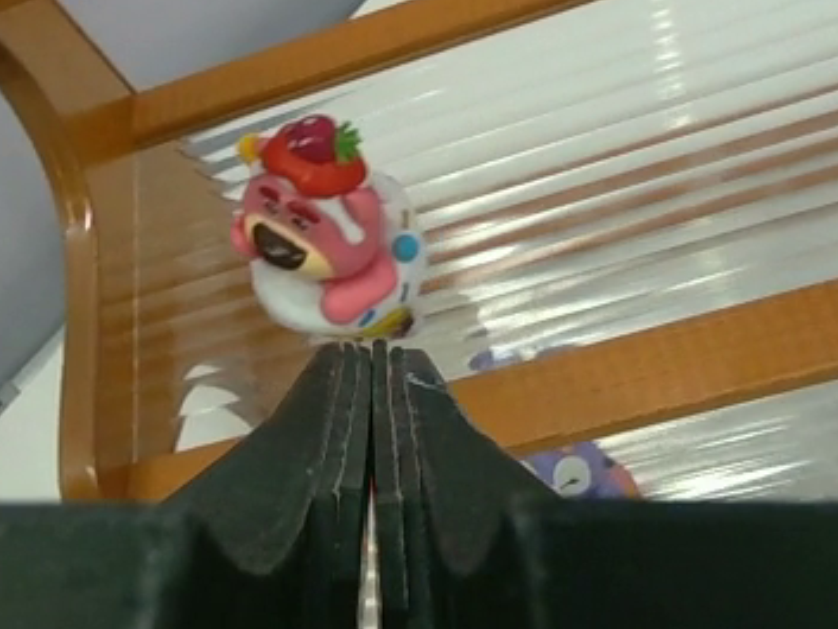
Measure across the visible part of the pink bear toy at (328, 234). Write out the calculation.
Physical size ~ 3.6 cm
Edge pixels: (249, 263), (410, 205)
Size in pixels = sqrt((410 - 249)**2 + (263 - 205)**2) = 171 px
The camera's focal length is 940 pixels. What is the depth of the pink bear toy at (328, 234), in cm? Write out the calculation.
Depth = focal length * physical size / size in pixels = 940 * 3.6 / 171 = 19.8 cm
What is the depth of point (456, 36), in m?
0.278
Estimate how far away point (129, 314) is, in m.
0.261
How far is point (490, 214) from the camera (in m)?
0.248
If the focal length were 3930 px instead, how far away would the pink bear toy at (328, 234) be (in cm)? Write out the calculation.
Depth = focal length * physical size / size in pixels = 3930 * 3.6 / 171 = 82.7 cm
